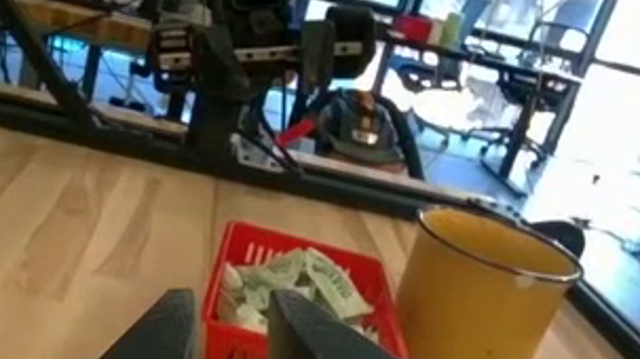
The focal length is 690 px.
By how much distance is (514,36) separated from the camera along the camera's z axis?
13.926 feet

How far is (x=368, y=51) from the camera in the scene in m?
0.60

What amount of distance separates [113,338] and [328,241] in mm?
301

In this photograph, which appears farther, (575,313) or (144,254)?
(575,313)

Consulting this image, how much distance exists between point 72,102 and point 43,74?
0.04 metres

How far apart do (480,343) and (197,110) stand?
0.41m

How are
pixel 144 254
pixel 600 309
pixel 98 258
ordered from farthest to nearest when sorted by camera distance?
pixel 600 309
pixel 144 254
pixel 98 258

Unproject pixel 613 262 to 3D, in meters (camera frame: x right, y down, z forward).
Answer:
(1.431, 0.424, 3.773)

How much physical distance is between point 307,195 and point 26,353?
449mm

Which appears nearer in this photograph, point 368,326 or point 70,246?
point 368,326

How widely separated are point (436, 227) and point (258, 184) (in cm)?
28.6

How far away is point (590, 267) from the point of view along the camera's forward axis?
3584mm

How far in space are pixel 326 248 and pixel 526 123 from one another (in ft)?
12.76

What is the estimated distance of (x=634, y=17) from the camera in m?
4.32

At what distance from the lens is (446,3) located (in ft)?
13.63

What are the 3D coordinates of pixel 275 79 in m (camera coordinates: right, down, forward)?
(-0.040, -0.085, 0.595)

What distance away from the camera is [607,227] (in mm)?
4056

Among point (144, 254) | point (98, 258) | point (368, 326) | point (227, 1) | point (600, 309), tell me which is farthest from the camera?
point (600, 309)

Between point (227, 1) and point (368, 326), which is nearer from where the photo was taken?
point (368, 326)

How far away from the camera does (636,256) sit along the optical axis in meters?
3.86

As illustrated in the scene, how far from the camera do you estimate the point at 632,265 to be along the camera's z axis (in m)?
3.82

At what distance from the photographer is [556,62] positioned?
4.30 meters

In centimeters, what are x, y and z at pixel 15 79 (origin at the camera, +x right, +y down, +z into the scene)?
(-42.1, -14.1, 90.1)
